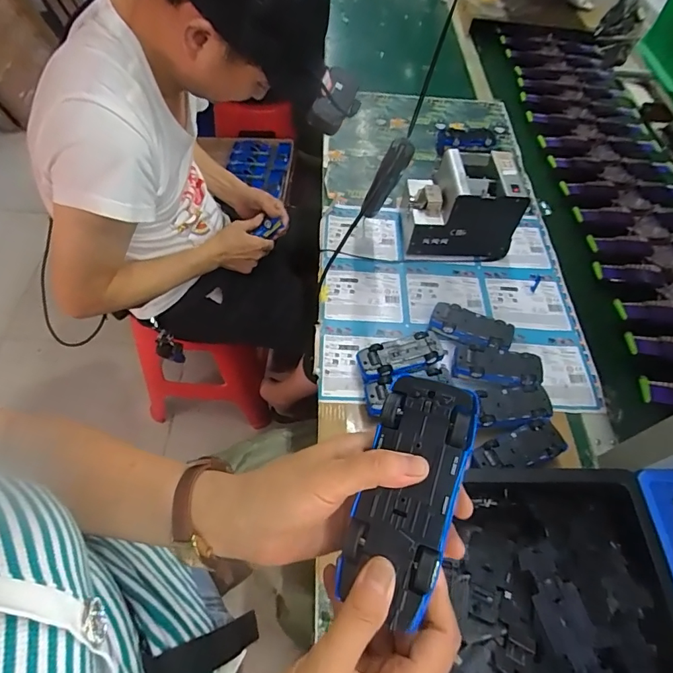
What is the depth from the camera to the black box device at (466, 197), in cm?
82.1
